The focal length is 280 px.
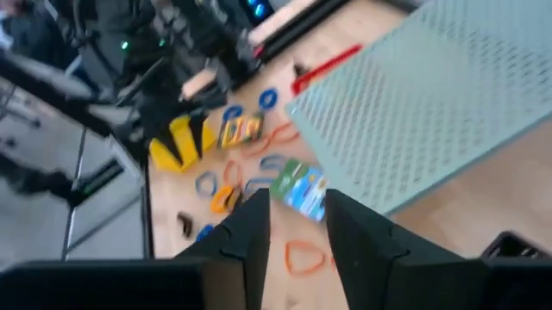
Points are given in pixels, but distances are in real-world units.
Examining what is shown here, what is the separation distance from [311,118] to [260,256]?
311mm

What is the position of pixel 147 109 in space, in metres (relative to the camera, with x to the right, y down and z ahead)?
(-0.183, -0.063, 0.400)

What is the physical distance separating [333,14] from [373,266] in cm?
75.6

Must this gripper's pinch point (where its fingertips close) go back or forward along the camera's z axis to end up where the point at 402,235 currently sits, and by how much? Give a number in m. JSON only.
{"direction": "back", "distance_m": 0.040}

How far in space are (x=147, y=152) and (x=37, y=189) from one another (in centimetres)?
27.8

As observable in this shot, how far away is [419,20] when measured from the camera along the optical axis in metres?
0.372

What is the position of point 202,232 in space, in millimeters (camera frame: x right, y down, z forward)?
(-140, 153, 538)

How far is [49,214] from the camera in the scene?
265.3 centimetres

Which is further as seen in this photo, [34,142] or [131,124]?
[34,142]

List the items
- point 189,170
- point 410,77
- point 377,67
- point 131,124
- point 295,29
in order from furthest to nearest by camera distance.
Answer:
point 295,29
point 189,170
point 131,124
point 377,67
point 410,77

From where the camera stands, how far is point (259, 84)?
2.306 ft

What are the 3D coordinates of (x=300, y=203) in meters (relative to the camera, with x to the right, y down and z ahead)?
(0.040, 0.079, 0.441)

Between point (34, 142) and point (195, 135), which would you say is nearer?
point (195, 135)

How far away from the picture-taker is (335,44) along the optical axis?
643 mm

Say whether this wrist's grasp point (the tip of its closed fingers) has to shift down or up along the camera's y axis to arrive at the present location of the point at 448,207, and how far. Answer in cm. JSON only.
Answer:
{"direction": "down", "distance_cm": 5.3}

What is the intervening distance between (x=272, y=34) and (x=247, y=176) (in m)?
0.422

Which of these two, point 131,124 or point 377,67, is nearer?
point 377,67

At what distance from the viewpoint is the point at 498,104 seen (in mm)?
267

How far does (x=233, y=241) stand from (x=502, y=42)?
0.372m

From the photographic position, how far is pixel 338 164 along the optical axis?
1.047 ft

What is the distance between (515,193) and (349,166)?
0.705ft

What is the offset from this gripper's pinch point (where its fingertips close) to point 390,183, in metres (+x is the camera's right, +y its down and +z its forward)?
(0.104, 0.012, 0.169)

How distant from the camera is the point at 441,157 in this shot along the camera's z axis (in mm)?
268

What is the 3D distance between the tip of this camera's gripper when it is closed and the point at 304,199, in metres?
0.338

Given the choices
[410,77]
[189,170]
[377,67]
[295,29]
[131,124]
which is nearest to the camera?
[410,77]

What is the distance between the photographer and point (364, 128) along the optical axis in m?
0.326

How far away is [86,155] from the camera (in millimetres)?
2884
